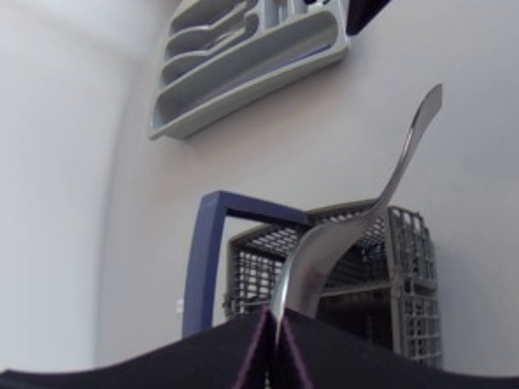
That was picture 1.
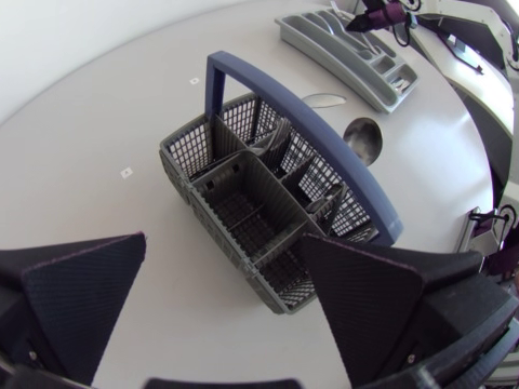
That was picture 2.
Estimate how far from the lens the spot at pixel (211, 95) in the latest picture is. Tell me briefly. I'd estimate 23 cm.
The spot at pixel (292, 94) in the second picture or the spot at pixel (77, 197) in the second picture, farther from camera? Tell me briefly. The spot at pixel (77, 197) in the second picture is more distant.
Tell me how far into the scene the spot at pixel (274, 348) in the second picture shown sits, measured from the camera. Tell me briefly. Roughly 28 cm from the viewpoint.
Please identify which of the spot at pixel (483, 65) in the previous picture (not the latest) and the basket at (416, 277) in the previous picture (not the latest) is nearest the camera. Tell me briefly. Going with the basket at (416, 277) in the previous picture (not the latest).
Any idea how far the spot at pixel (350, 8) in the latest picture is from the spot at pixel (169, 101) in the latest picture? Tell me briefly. Somewhere around 85 cm.
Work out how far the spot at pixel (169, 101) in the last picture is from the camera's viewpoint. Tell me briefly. Somewhere near 42 cm.
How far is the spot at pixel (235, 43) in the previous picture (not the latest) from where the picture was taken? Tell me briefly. Somewhere near 62 cm.
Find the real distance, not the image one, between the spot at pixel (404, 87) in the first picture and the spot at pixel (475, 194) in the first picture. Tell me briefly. About 15 cm, straight-line.
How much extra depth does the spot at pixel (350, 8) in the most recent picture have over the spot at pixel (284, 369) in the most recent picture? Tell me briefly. By about 46 cm.
